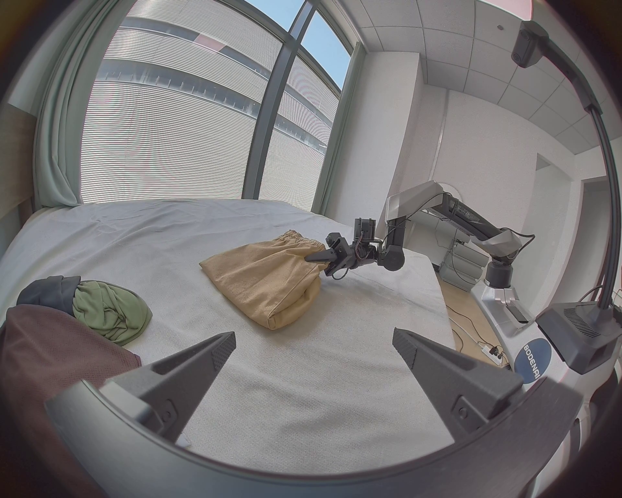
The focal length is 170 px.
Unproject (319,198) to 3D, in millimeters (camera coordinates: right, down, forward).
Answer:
(114, -645, 2061)

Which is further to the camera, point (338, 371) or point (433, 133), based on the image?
point (433, 133)

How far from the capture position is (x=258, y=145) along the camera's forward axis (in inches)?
49.99

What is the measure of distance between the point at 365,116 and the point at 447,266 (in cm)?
223.3

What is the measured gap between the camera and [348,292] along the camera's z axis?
0.412 metres

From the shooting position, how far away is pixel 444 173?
6.207ft

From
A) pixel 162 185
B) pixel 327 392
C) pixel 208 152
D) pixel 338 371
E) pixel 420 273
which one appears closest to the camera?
pixel 327 392

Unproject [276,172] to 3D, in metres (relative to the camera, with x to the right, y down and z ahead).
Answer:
(-0.330, -0.755, 1.538)

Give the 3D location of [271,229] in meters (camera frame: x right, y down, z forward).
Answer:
(-0.173, -0.091, 0.732)

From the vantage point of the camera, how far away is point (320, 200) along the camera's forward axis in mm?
2075

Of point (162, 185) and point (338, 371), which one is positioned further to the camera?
point (162, 185)

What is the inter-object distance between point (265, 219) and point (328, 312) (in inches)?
26.27

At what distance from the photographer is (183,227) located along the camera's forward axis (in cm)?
50.5

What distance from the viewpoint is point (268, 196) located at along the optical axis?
5.208 ft

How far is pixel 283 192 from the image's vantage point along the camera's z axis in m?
1.721

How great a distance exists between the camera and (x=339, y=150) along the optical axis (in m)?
1.887

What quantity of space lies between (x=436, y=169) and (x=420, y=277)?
7.406 feet

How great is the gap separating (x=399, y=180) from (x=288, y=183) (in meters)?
1.510

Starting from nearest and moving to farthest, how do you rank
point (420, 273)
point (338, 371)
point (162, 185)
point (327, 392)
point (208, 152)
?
1. point (327, 392)
2. point (338, 371)
3. point (420, 273)
4. point (162, 185)
5. point (208, 152)

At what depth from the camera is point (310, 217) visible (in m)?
1.238

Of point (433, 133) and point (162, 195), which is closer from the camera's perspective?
point (162, 195)

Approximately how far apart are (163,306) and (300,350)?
0.774 ft

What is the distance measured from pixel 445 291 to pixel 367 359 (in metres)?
2.122
